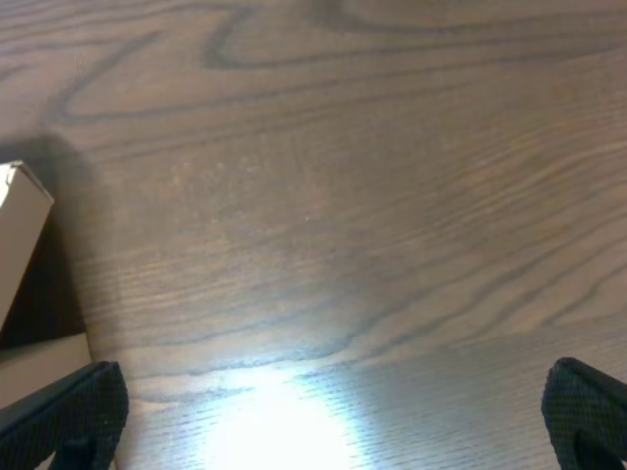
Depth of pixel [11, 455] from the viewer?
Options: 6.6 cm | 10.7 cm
6.6 cm
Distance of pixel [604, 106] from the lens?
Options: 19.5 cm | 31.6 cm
31.6 cm
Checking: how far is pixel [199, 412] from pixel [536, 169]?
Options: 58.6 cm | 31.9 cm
31.9 cm
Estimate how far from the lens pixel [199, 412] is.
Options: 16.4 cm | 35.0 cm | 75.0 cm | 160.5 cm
35.0 cm
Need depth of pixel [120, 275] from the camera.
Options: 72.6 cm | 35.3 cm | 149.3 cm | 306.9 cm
35.3 cm
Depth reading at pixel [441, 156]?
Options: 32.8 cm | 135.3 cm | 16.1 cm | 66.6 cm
32.8 cm
